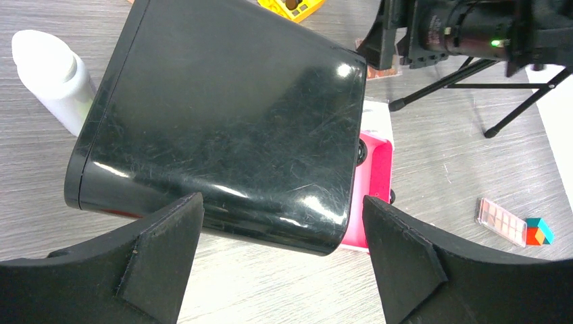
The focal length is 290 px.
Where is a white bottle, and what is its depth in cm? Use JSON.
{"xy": [53, 71], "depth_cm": 21.1}
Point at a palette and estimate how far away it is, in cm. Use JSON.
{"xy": [496, 219], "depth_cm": 56.8}
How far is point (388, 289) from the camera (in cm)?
11.1
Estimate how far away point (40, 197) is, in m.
0.30
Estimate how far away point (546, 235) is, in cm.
58.2
